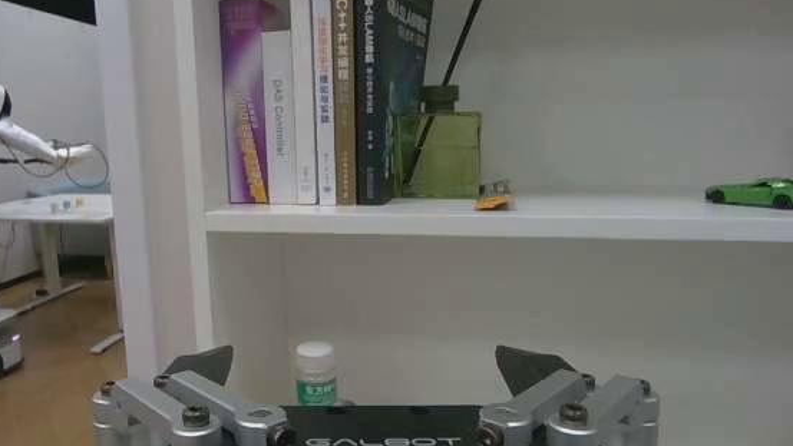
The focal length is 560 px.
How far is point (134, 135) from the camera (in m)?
0.799
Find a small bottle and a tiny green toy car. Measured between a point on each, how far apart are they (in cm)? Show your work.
Small bottle: pixel (316, 366), depth ≈ 55.9 cm
Tiny green toy car: pixel (766, 191), depth ≈ 48.1 cm
Gap across the image ≈ 42.6 cm
Depth gap = 55.9 - 48.1 = 7.8 cm
Straight-line distance = √(gap across the image² + depth gap²) = √(42.6² + 7.8²) = 43.3 cm
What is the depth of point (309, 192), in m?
0.563
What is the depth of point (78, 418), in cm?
232.4
